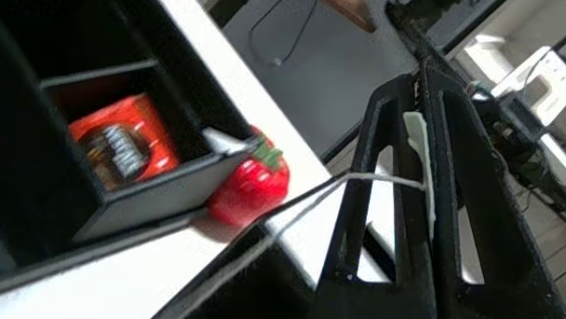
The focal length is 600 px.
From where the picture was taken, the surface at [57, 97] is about 39.2 cm away.
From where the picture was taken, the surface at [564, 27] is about 192.2 cm away.
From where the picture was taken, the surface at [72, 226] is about 36.6 cm away.
